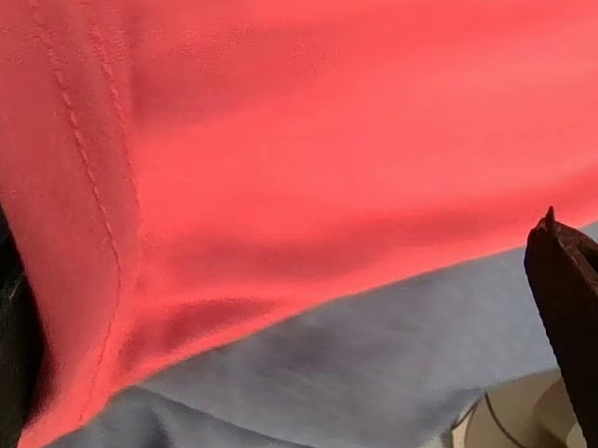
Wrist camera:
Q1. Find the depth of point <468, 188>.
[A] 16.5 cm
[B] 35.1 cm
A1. [A]

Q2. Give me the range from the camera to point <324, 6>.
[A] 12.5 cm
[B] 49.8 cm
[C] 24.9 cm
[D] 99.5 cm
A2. [A]

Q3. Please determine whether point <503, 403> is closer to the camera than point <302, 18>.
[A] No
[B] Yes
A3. [A]

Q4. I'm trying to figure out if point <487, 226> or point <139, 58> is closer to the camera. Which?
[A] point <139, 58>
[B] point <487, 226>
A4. [A]

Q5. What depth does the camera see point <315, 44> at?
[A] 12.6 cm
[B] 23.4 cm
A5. [A]

